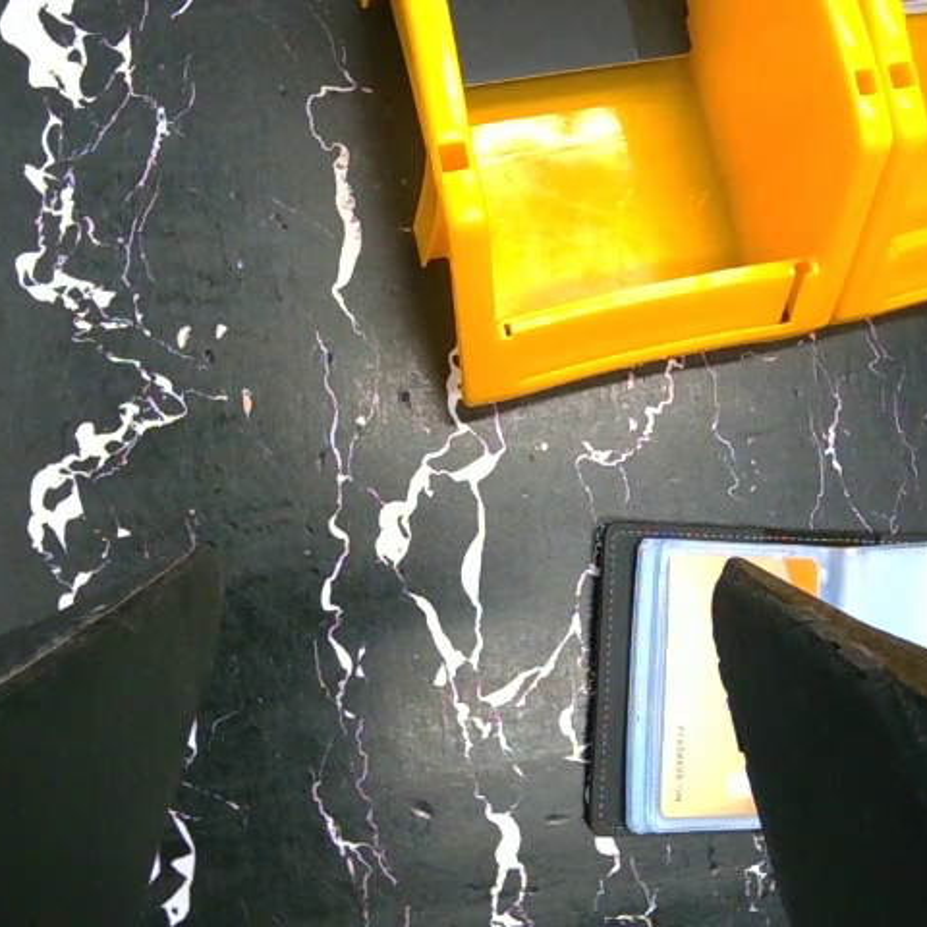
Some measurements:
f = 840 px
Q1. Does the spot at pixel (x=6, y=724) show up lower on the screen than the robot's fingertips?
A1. Yes.

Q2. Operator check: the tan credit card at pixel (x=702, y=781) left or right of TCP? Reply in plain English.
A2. To center on the tan credit card at pixel (x=702, y=781), the arm must translate right.

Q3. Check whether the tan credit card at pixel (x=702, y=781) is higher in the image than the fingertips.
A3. No.

